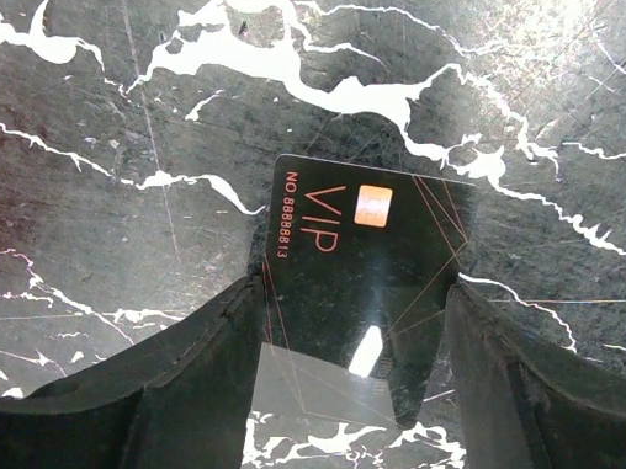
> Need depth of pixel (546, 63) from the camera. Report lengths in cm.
12.1 cm, roughly.
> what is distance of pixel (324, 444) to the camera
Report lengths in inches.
Depth: 7.0 in.
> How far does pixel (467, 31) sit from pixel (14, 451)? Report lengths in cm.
roughly 11.4 cm
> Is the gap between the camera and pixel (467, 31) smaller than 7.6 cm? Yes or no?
no
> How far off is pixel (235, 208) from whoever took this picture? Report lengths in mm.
143 mm.
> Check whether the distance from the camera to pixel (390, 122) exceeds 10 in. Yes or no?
no
